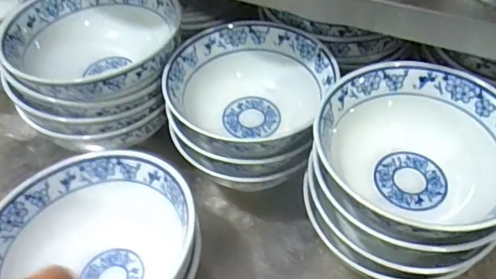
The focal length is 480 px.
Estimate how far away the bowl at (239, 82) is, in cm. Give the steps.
Edges: (162, 77), (339, 77)
Real span ~ 20.5 cm
Span in pixels = 339 - 162 = 177 px
Depth = focal length * real span / span in pixels = 480 * 20.5 / 177 = 55.6 cm
